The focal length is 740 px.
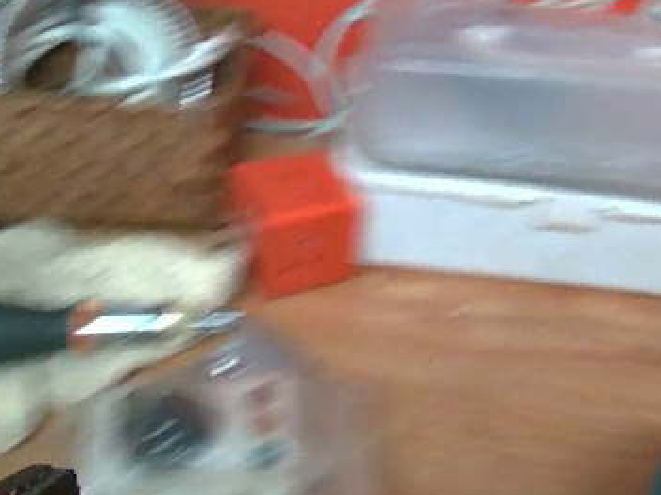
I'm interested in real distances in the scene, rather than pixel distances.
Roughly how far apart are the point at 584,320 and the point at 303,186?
18.8 centimetres

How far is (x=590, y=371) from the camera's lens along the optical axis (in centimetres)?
40.1

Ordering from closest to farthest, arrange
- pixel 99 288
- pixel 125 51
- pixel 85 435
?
pixel 85 435, pixel 99 288, pixel 125 51

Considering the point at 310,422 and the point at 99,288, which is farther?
the point at 99,288

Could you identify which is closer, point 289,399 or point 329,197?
point 289,399

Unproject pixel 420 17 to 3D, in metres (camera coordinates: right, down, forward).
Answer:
(0.054, -0.137, 0.435)

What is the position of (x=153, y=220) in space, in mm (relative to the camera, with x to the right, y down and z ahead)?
(-103, -16, 448)

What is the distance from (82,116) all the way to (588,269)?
307 mm

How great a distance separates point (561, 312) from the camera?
1.435 ft

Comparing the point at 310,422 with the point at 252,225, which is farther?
the point at 252,225

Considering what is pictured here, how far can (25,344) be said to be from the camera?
35.8 cm

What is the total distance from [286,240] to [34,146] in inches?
5.81

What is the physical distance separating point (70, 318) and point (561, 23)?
0.33 meters

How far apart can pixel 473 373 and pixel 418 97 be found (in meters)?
0.15

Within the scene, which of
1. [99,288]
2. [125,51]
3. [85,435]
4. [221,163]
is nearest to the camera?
[85,435]

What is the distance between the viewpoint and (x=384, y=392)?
14.93 inches

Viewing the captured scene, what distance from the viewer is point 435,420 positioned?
367 mm

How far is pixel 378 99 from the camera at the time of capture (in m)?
0.40

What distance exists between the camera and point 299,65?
23.14 inches

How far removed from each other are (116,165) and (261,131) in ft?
0.64

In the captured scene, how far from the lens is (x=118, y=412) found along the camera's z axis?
1.019ft

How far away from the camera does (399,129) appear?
0.41m

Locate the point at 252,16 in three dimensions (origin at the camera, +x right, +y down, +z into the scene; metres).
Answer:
(-0.058, -0.174, 0.563)
